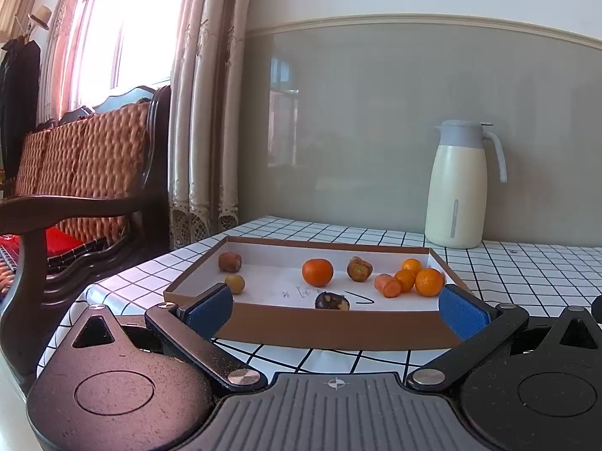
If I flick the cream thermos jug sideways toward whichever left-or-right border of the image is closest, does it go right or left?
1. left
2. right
2. right
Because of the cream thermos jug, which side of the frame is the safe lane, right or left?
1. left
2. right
1. left
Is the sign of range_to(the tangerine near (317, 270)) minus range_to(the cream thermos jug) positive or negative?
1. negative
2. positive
1. negative
